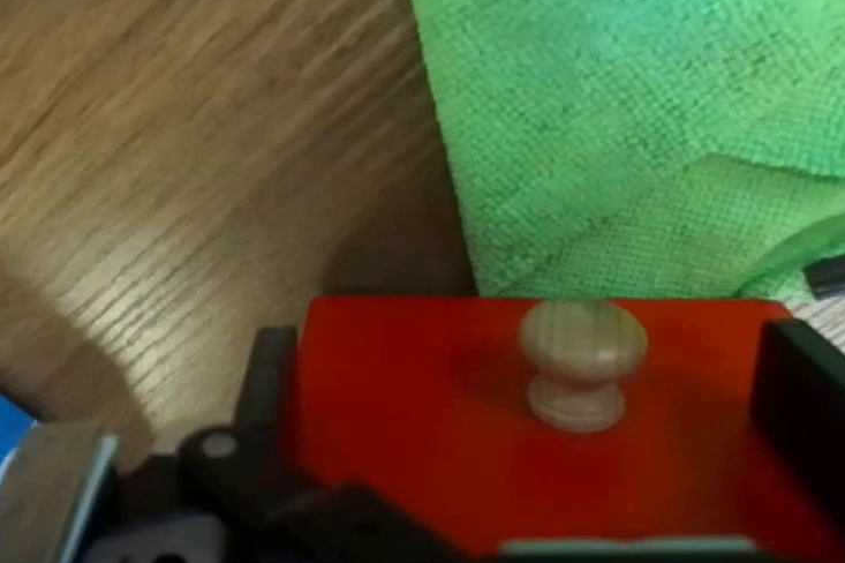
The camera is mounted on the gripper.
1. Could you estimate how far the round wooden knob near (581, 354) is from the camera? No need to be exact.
159 millimetres.
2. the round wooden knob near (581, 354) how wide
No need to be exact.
20 millimetres.
